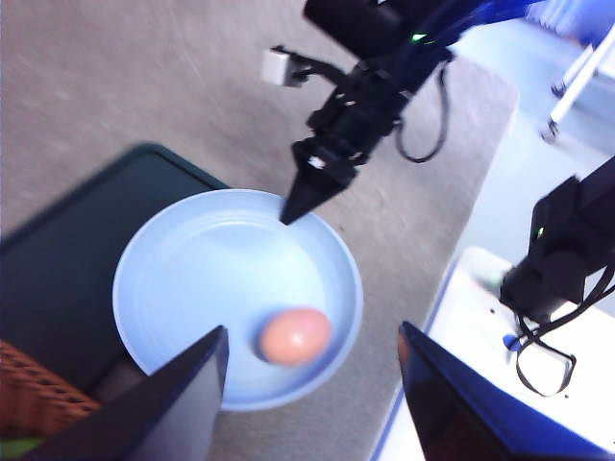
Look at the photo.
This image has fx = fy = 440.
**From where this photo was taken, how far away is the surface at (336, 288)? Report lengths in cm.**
39.6 cm.

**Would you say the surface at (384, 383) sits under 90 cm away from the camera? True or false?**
True.

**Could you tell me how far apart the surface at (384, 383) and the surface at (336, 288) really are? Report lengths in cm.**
10.6 cm.

